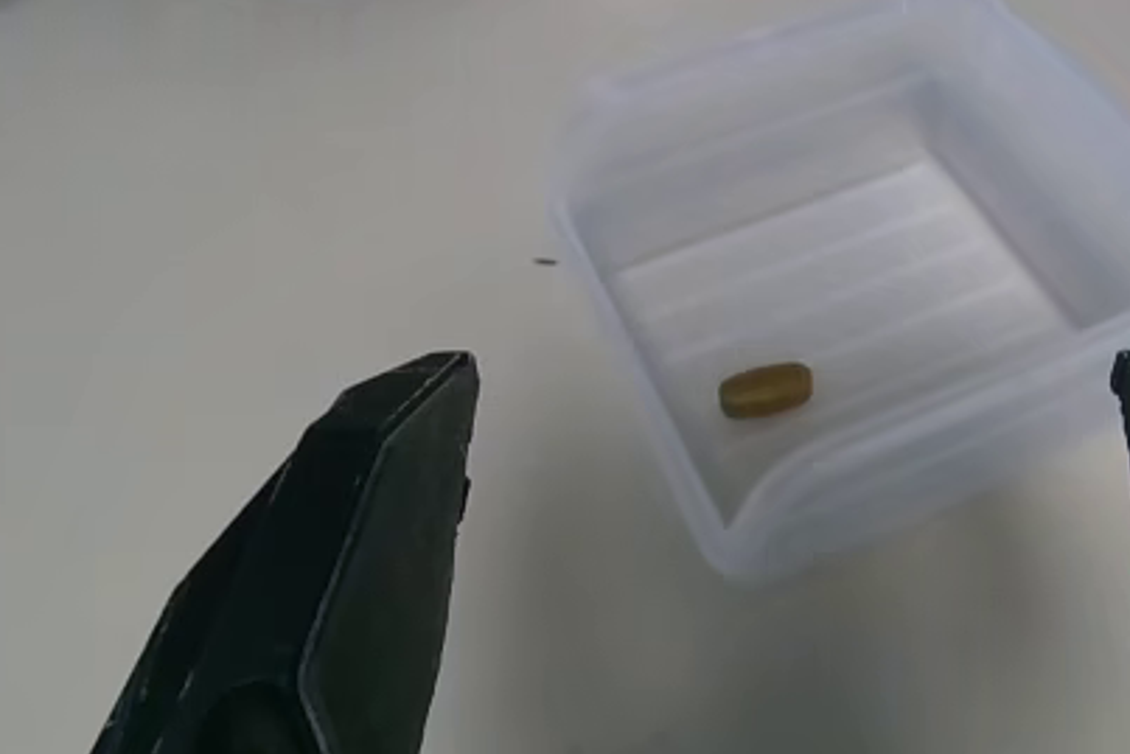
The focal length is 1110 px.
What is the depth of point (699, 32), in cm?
29.0
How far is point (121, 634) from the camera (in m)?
0.191
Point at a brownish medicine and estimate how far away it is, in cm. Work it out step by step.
Pixel: (766, 391)
Edges: (718, 401), (811, 382)
Apparent span = sqrt((811 - 718)^2 + (401 - 382)^2) = 95 px
Actual span ≈ 1.8 cm
Distance from the camera = focal length * actual span / apparent span = 1110 * 1.8 / 95 = 21.0 cm
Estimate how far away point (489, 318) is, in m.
0.233
